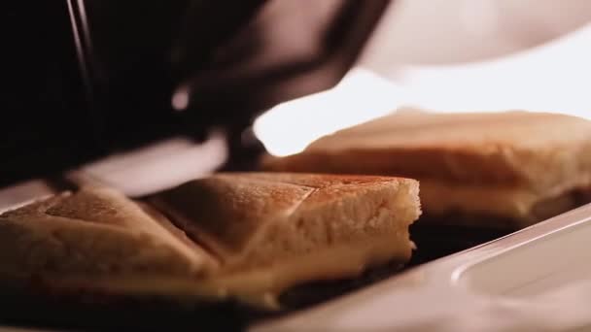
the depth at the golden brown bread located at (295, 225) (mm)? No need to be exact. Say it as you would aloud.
Three hundred forty-three millimetres.
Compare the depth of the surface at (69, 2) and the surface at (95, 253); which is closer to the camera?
The surface at (95, 253).
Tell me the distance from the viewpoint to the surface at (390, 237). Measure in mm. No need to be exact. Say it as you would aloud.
Three hundred sixty-five millimetres.
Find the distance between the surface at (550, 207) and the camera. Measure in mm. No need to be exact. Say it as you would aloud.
Four hundred eight millimetres.
